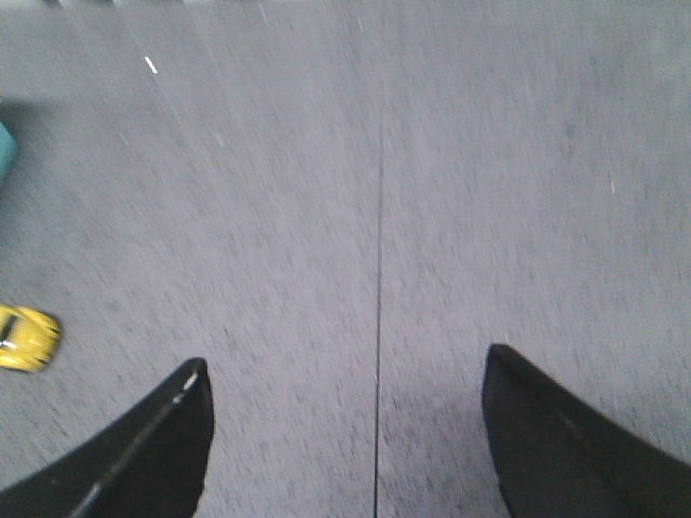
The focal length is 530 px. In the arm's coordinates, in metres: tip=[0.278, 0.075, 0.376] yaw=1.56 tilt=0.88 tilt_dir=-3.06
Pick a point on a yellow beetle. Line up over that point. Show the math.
Yellow beetle: at (29, 334)
Going straight down, the gripper lands at: (407, 498)
Error right in the image ≈ -0.266 m
Error up in the image ≈ 0.113 m
Image right, in the arm's axes = (cos(yaw), sin(yaw)) = (cos(1.56), sin(1.56)) = (0.011, 1.000)
Image up, in the arm's axes = (-sin(yaw), cos(yaw)) = (-1.000, 0.011)
Move = error right * image right + error up * image up = -0.266 * (0.011, 1.000) + 0.113 * (-1.000, 0.011) = (-0.116, -0.265) m
Goal = tip + move = (0.278, 0.075) + (-0.116, -0.265) = (0.162, -0.190) m
Distance to move = sqrt((-0.116)^2 + (-0.265)^2) = 0.289 m
Lined up before moving (within 0.02 m)? 0.289 >= 0.02, so no
